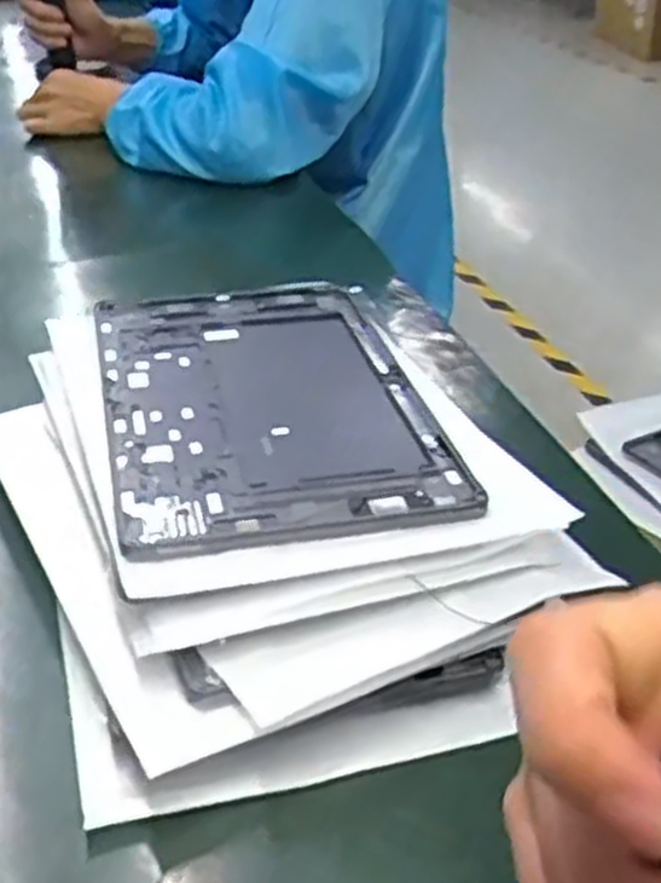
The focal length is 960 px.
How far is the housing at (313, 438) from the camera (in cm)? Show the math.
Edge pixels: (116, 533), (486, 494)
Physical span ~ 20.5 cm
Apparent span = sqrt((486 - 116)**2 + (533 - 494)**2) = 372 px
Distance from the camera = focal length * physical span / apparent span = 960 * 20.5 / 372 = 52.9 cm
